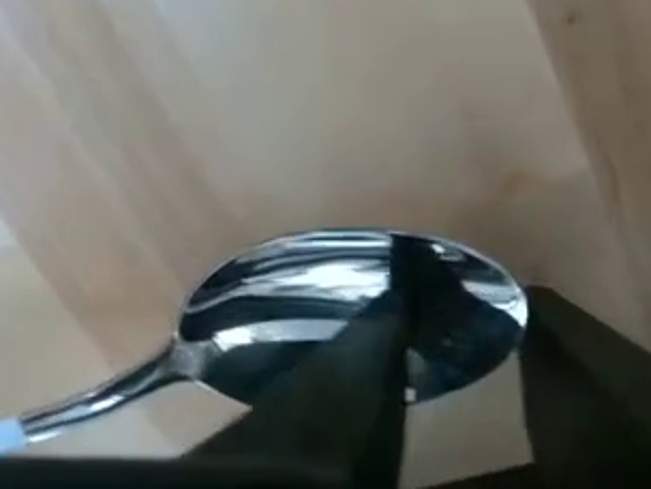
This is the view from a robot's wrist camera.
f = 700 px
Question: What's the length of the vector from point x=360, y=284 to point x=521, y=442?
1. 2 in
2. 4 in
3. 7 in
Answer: 1.

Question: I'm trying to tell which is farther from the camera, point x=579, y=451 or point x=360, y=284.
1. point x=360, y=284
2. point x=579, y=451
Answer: 1.

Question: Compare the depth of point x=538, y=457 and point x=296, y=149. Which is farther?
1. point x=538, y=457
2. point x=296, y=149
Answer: 2.

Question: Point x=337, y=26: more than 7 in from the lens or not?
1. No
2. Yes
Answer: 1.

